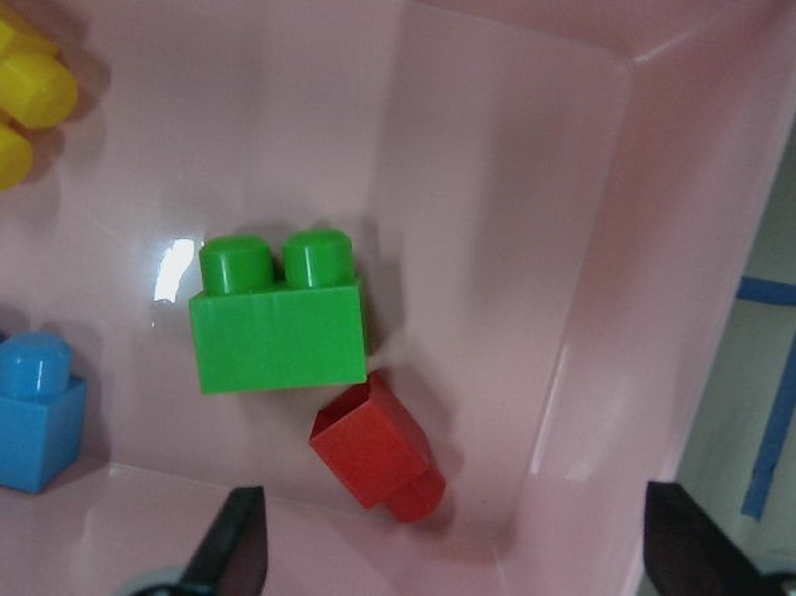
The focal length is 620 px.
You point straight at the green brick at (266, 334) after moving 6.4 cm to the left and 2.7 cm up.
